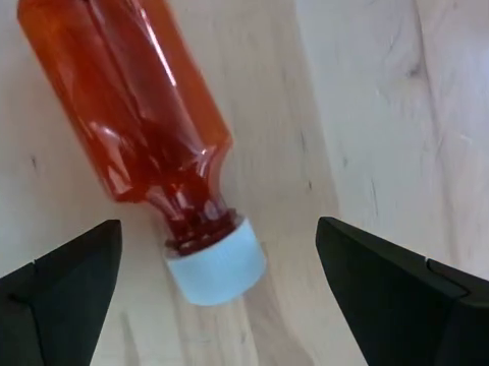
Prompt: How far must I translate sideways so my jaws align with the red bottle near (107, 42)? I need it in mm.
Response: left by 35

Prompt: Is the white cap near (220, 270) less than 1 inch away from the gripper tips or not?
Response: Yep.

